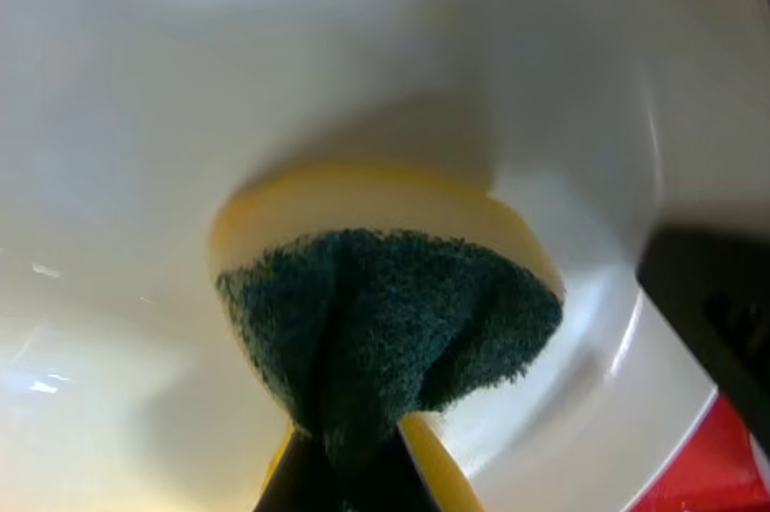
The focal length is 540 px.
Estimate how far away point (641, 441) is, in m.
0.140
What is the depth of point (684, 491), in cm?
16.4
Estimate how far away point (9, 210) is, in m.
0.083
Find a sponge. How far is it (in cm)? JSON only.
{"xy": [390, 289], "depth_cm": 7.2}
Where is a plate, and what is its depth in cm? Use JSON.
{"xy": [71, 86], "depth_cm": 7.7}
